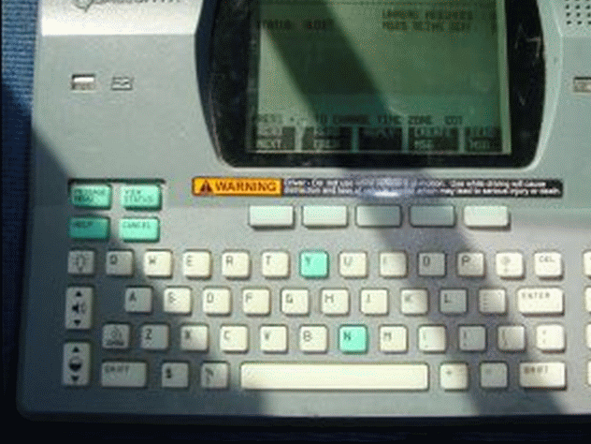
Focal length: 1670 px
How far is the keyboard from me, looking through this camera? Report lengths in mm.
696
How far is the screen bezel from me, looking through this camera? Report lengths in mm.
721
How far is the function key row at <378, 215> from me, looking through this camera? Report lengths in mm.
703
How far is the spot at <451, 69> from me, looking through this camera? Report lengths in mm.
727
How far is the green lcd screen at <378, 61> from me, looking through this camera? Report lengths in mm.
726
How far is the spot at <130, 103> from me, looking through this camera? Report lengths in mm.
710
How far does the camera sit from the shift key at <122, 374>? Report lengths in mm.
691
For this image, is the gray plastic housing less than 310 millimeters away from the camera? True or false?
False.
